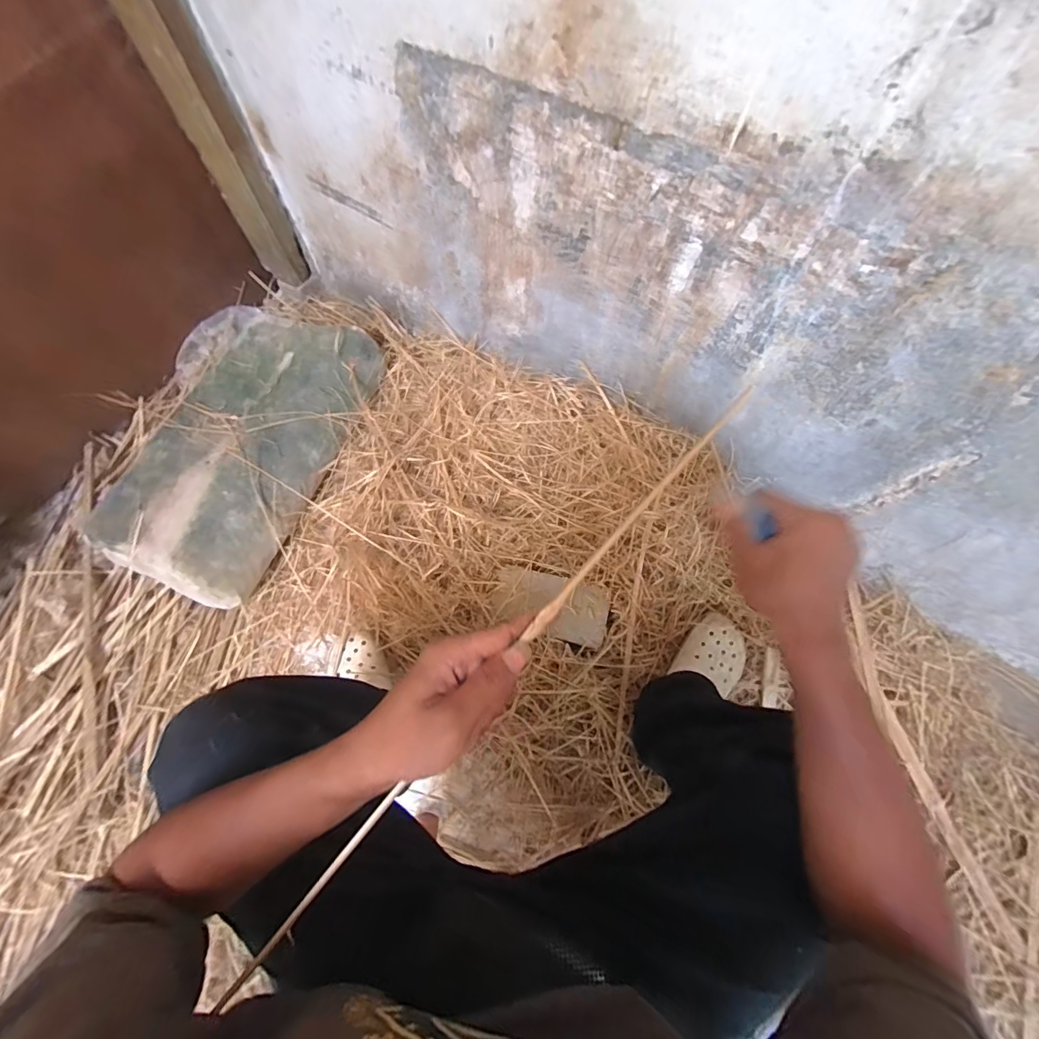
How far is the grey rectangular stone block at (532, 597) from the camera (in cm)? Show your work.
Endpoints: (491, 594), (607, 623)
Physical size ≈ 21.4 cm
Apparent size = √((607 - 491)² + (623 - 594)²) = 120 px
Focal length ≈ 470 px
Depth = focal length · physical size / apparent size = 470 · 21.4 / 120 = 83.8 cm
